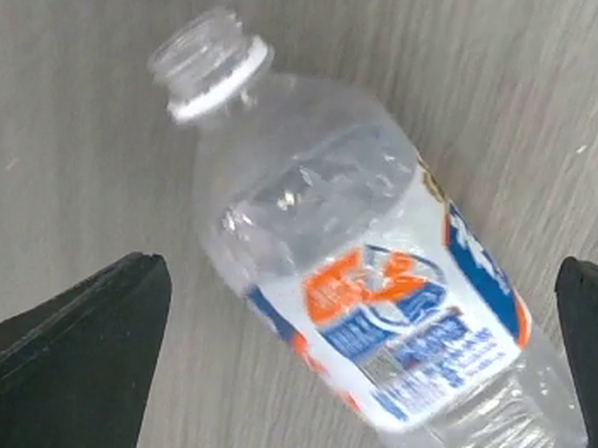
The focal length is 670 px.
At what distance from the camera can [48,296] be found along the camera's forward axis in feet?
0.904

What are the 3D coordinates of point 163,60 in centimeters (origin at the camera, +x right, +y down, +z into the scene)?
(-4.3, -5.2, 21.6)

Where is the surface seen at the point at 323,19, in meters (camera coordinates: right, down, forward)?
(0.008, -0.063, 0.204)

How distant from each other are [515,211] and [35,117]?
0.169 metres

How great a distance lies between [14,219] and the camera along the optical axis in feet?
0.838

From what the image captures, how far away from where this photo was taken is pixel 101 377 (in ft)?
0.390

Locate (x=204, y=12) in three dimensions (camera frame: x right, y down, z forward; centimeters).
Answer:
(-2.9, -6.5, 20.6)

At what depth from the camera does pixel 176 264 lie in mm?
262

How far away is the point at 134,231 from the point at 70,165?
3.3 cm

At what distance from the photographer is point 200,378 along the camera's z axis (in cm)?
29.7

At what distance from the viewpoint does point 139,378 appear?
5.51 inches

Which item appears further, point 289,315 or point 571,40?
point 571,40

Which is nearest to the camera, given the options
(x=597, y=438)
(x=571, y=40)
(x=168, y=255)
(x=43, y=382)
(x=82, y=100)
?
(x=43, y=382)

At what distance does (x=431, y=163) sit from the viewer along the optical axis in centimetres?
22.9

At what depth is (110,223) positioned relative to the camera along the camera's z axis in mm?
254

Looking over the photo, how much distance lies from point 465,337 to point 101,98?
0.455 ft

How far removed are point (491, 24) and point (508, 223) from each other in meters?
0.076

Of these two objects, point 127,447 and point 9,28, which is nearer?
point 127,447

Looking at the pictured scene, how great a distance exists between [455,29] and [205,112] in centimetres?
8.4

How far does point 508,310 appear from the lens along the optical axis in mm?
177

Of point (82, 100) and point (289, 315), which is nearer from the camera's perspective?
point (289, 315)

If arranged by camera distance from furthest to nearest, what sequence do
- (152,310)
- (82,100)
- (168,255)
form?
(168,255) > (82,100) > (152,310)

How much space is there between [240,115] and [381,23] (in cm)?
5.6
